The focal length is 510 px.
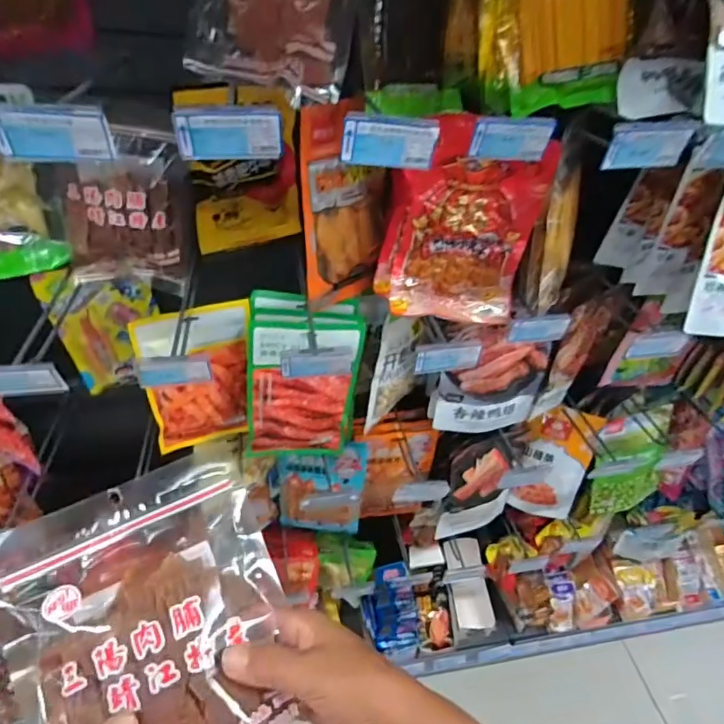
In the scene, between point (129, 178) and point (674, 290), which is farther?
point (674, 290)

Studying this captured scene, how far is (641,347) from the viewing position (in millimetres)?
707

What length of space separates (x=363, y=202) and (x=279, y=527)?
26.95 inches

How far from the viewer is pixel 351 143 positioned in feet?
1.460

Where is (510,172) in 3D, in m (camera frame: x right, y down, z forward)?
(0.177, -0.226, 0.610)

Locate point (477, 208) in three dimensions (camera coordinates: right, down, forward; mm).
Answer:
(144, -191, 633)

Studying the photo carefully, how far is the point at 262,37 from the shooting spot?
0.510 metres

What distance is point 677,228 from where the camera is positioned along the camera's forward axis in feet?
2.349

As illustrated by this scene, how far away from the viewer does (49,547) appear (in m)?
0.355

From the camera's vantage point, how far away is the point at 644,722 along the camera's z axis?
1.349 m

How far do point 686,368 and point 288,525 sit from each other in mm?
854

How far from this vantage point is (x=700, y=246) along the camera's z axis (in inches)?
26.18

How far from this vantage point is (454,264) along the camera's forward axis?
0.686 meters

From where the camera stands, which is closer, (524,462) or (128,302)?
(128,302)

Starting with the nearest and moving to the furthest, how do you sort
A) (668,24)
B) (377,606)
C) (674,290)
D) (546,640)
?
(668,24) < (674,290) < (377,606) < (546,640)

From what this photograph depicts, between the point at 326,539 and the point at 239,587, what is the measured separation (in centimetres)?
74.6

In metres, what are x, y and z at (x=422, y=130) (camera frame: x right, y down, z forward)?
(0.053, -0.205, 0.451)

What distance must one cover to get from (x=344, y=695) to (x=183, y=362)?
0.369 m

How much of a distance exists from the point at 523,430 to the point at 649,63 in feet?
2.088

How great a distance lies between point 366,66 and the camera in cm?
53.9

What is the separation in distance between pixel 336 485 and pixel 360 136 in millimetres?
665

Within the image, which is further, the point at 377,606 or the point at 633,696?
the point at 633,696

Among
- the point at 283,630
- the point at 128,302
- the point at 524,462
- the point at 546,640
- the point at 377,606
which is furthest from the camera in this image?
the point at 546,640
